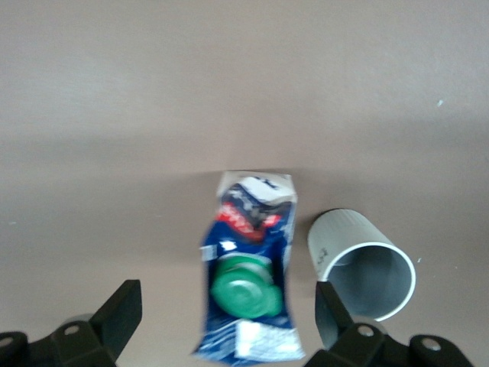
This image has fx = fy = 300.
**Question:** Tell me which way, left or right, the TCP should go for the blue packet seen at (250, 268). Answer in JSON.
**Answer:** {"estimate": "right"}

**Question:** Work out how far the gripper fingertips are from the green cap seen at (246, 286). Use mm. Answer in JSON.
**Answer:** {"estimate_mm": 16}

